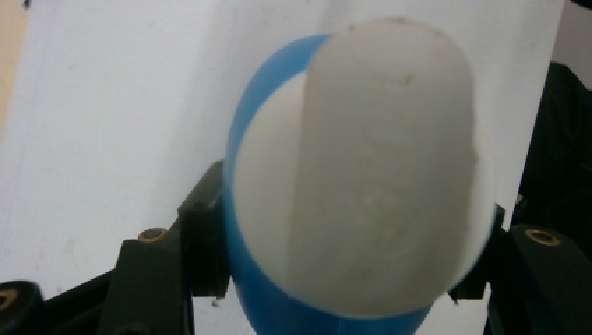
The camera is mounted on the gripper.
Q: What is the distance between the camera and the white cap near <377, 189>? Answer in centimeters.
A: ~6.2 centimeters.
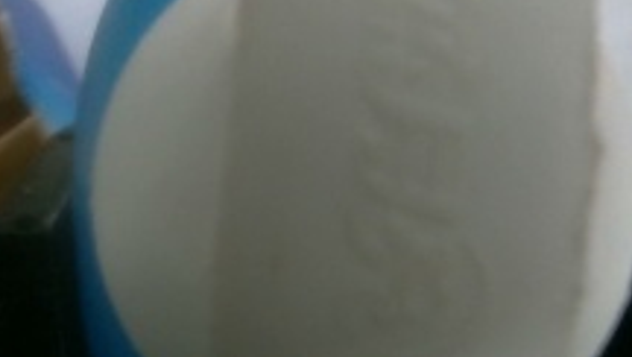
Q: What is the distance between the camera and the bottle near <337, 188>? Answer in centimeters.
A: ~6.2 centimeters.
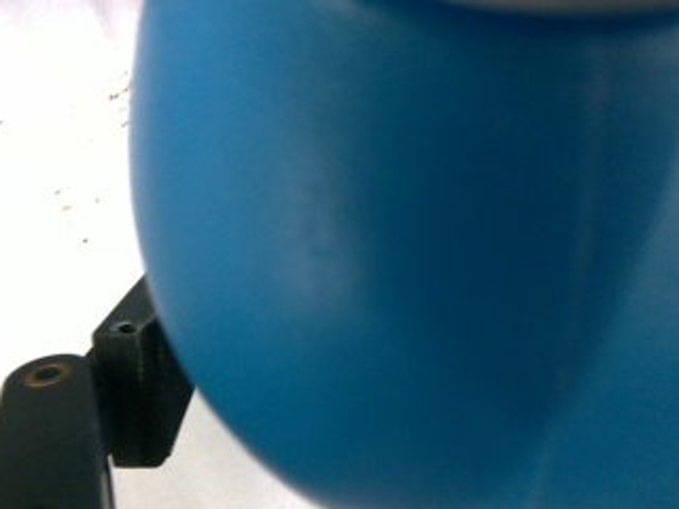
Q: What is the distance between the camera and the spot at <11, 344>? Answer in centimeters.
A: ~18.1 centimeters.
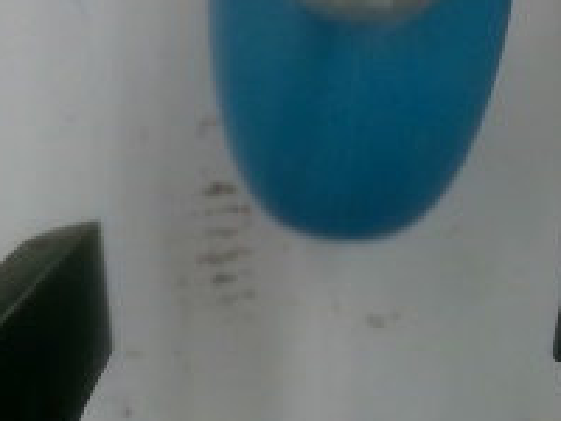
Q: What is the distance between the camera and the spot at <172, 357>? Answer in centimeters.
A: ~30.8 centimeters.
